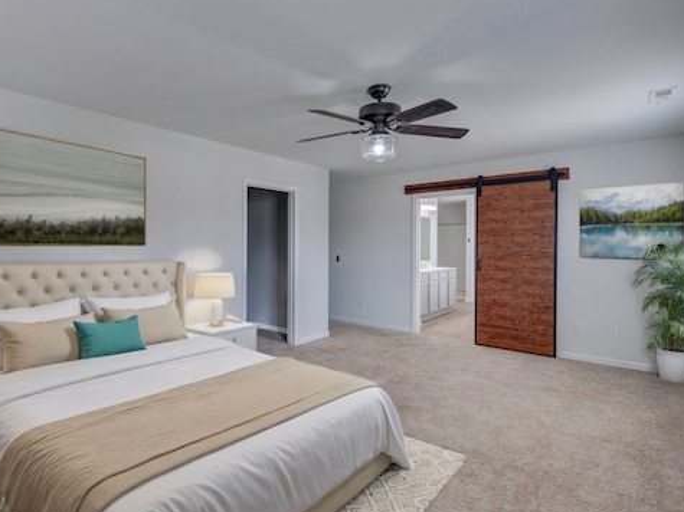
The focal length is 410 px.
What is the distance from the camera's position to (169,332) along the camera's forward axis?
3.12m

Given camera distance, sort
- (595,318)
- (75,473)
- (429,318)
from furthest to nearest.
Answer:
1. (429,318)
2. (595,318)
3. (75,473)

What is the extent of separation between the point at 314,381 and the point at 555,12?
2.23 metres

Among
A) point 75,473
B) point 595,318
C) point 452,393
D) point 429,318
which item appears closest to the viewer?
point 75,473

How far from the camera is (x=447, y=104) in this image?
242cm

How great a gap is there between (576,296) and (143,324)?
4650 mm

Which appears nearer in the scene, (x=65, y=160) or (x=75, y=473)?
(x=75, y=473)

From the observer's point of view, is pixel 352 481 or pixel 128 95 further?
pixel 128 95

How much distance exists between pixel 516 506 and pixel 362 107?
102 inches

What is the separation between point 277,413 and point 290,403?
131 mm

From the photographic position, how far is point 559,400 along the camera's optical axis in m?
3.77

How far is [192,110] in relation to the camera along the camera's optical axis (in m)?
3.27

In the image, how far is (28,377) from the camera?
2.13m

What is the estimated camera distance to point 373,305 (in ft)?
21.9

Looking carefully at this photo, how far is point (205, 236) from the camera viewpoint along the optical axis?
4239 mm

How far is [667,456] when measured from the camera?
9.36 ft

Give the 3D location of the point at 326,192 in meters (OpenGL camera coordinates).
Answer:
(-0.25, 0.92, -5.96)

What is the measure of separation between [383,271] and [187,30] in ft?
16.0

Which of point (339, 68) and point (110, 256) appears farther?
point (110, 256)

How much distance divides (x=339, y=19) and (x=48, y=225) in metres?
2.64

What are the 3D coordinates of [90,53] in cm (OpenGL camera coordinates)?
(-149, 119, -229)

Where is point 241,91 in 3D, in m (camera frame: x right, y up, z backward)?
(-0.73, 1.19, -2.91)

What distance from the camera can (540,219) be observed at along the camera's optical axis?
17.1ft
